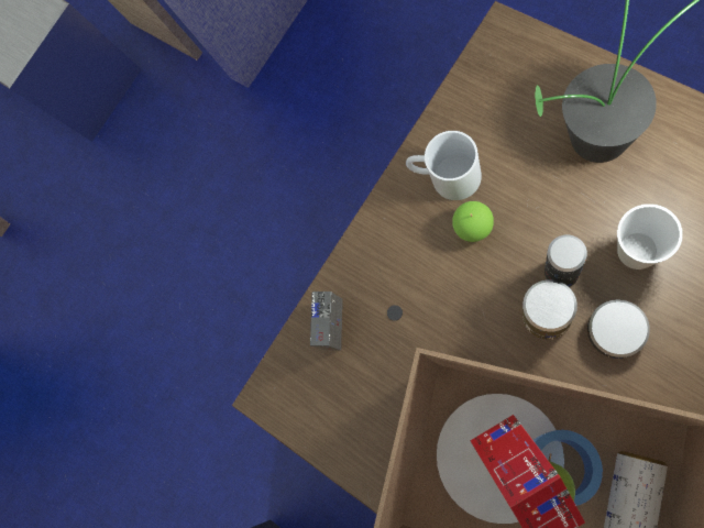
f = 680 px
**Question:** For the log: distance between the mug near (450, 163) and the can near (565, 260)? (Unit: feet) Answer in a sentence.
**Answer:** The mug near (450, 163) and the can near (565, 260) sit about 1.0 ft from each other.

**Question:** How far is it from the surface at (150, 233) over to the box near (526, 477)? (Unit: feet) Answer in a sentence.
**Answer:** Between the surface at (150, 233) and the box near (526, 477), the distance is 5.4 ft.

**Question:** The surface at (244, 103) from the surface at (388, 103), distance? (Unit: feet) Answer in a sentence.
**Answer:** The distance from the surface at (244, 103) to the surface at (388, 103) is 1.5 ft.

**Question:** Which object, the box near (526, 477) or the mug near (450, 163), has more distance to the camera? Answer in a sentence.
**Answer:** Depth comparison of the box near (526, 477) and the mug near (450, 163): the farther is the mug.

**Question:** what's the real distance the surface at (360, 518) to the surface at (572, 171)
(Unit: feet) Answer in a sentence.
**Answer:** The vector from the surface at (360, 518) to the surface at (572, 171) has a length of 3.7 ft.

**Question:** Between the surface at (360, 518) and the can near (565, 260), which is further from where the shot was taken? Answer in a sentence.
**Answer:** Of the pair the can near (565, 260) and the surface at (360, 518), the one farther out is the surface at (360, 518).

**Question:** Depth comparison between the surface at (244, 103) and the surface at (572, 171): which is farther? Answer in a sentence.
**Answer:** Comparing the surface at (572, 171) and the surface at (244, 103), the more distant object is the surface at (244, 103).

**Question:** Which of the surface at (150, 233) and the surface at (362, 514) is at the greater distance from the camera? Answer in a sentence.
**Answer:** Between the surface at (150, 233) and the surface at (362, 514), the one lying at greater depth is the surface at (150, 233).

